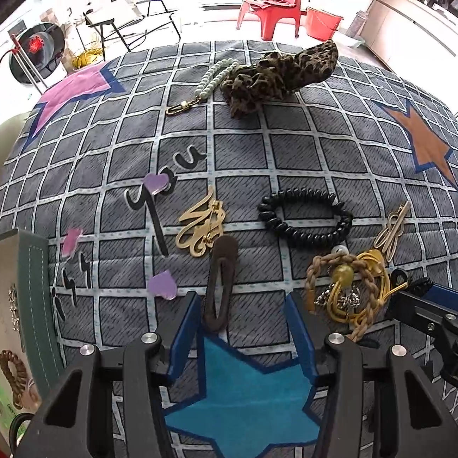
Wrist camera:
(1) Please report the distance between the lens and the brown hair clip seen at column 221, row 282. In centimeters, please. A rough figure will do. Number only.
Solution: 13
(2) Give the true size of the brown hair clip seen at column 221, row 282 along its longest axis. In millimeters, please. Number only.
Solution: 61
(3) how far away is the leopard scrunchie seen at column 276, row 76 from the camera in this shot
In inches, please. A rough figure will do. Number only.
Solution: 5
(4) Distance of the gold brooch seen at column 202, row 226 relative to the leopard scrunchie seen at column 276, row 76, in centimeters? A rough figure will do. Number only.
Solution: 12
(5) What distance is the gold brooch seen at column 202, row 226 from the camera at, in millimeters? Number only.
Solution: 137
